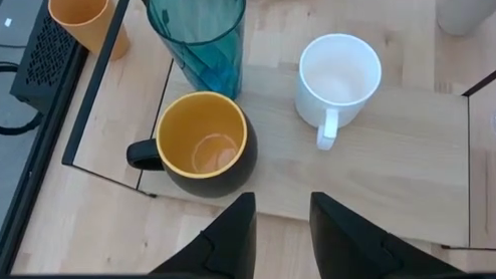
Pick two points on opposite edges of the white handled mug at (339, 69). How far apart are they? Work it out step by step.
Real size ≈ 10.9 cm
Endpoints: (302, 118), (362, 41)
Size in pixels = √((362 − 302)² + (118 − 41)²) = 98 px
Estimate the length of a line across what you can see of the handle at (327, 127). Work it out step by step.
Real size ≈ 4.5 cm
Endpoints: (321, 148), (334, 109)
Size in pixels = √((334 − 321)² + (148 − 109)²) = 41 px
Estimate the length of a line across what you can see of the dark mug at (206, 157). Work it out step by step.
Real size ≈ 10.5 cm
Endpoints: (163, 114), (236, 188)
Size in pixels = √((236 − 163)² + (188 − 114)²) = 104 px
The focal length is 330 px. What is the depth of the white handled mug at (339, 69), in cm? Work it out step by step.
Depth = focal length × real size ÷ size in pixels = 330 × 10.9 ÷ 98 = 36.7 cm
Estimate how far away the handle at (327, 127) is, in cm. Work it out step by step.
Depth = focal length × real size ÷ size in pixels = 330 × 4.5 ÷ 41 = 36.2 cm
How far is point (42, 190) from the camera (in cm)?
45.4
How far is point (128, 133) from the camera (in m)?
0.477
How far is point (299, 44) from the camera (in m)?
0.512
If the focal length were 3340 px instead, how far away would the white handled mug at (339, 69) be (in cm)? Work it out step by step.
Depth = focal length × real size ÷ size in pixels = 3340 × 10.9 ÷ 98 = 371.5 cm
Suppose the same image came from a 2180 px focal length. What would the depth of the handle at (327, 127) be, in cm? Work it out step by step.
Depth = focal length × real size ÷ size in pixels = 2180 × 4.5 ÷ 41 = 239.3 cm
